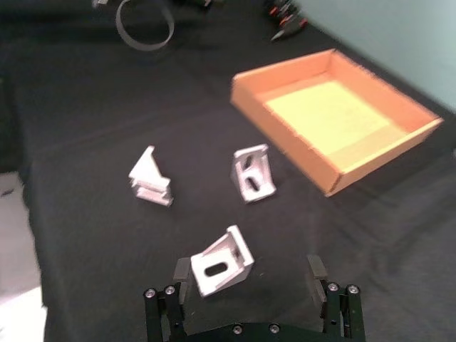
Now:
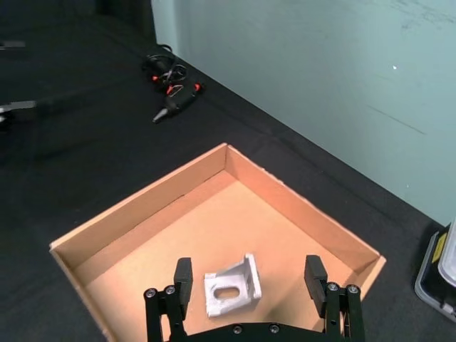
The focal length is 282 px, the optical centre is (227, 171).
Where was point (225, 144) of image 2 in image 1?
[332, 51]
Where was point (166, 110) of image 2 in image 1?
[282, 31]
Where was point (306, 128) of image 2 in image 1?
hidden
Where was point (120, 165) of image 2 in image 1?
[253, 60]
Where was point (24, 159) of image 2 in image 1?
[191, 48]
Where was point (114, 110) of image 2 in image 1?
[242, 30]
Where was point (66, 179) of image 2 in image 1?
[220, 61]
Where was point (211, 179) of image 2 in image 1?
[315, 76]
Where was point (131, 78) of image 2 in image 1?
[250, 12]
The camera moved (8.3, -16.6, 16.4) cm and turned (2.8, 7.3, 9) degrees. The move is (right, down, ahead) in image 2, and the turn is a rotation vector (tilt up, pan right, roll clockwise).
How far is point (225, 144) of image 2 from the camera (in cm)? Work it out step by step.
Match in image 1: (332, 51)
Lens distortion: small
Corrected for the turn = (332, 51) rotated by (-2.8, -7.3, -9) degrees = (274, 59)
Shift in y = 59 - 144 = -85 px
Pixels from centre = 59 - 171 = -112 px
Depth = (focal length · move down - pixels from centre · move ahead) / shift = (282 · (-16.6) - (-112) · 16.4) / (-85) = (-4681.2 - (-1836.8)) / (-85) = -2844.4 / (-85) = 33.5 cm
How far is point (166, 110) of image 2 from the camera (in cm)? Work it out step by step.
Match in image 1: (282, 31)
Lens distortion: small
Corrected for the turn = (282, 31) rotated by (-2.8, -7.3, -9) degrees = (224, 45)
Shift in y = 45 - 110 = -65 px
Pixels from centre = 45 - 171 = -126 px
Depth = (focal length · move down - pixels from centre · move ahead) / shift = (282 · (-16.6) - (-126) · 16.4) / (-65) = (-4681.2 - (-2066.4)) / (-65) = -2614.8 / (-65) = 40.2 cm
